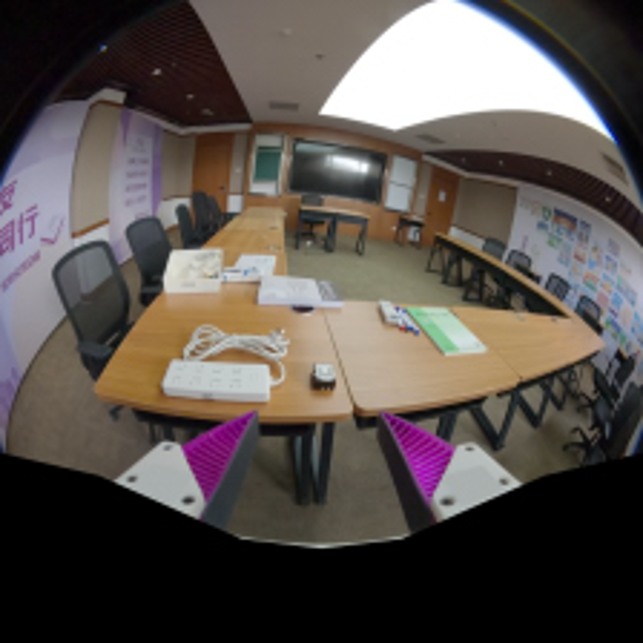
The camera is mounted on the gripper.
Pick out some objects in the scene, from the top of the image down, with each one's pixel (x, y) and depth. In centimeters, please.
black flat screen television: [317, 167]; 501.7 cm
whiteboard: [403, 170]; 534.2 cm
wooden door: [210, 176]; 474.6 cm
wooden door: [443, 185]; 575.2 cm
whiteboard: [397, 196]; 569.5 cm
black office chair: [219, 219]; 258.5 cm
black office chair: [185, 222]; 186.4 cm
black office chair: [314, 222]; 445.1 cm
black office chair: [205, 225]; 248.6 cm
black office chair: [147, 239]; 132.7 cm
black office chair: [495, 248]; 379.8 cm
black office chair: [515, 259]; 313.6 cm
white box: [188, 271]; 81.5 cm
white book: [274, 288]; 85.8 cm
green book: [443, 328]; 80.2 cm
white power strip: [185, 377]; 43.8 cm
small black device: [322, 377]; 50.7 cm

